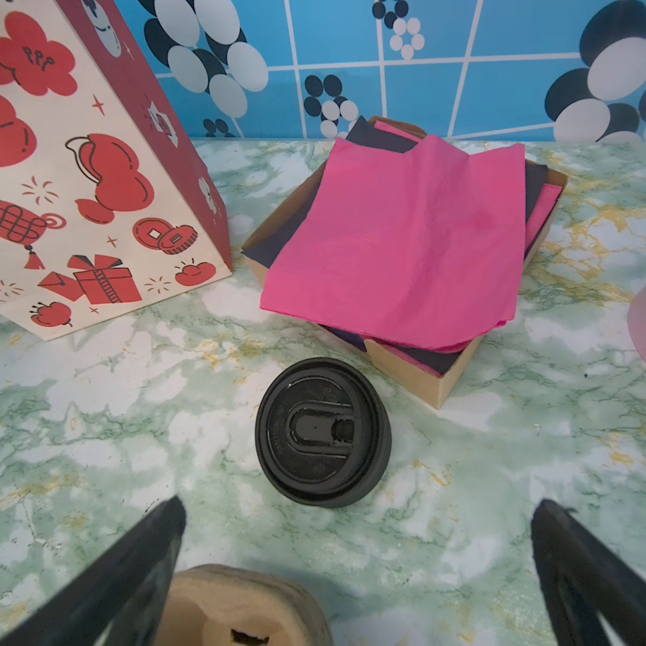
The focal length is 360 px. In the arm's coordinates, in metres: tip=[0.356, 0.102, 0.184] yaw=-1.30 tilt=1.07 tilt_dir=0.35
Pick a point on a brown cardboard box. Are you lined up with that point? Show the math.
Brown cardboard box: pixel (452, 375)
Where the gripper would land if lowered straight down: (389, 550)
Offset right in the picture ≈ 0.051 m
Offset up in the picture ≈ 0.095 m
Picture right, in the arm's axes = (cos(yaw), sin(yaw)) = (cos(-1.30), sin(-1.30)) = (0.267, -0.964)
Picture up, in the arm's axes = (-sin(yaw), cos(yaw)) = (0.964, 0.267)
Move = offset right × picture right + offset up × picture up = 0.051 × (0.267, -0.964) + 0.095 × (0.964, 0.267) = (0.105, -0.024) m
Goal = tip + move = (0.356, 0.102) + (0.105, -0.024) = (0.461, 0.078) m
Length of the move = √(0.105² + (-0.024)²) = 0.108 m
Lined up (within 0.02 m)? 0.108 ≥ 0.02, so no
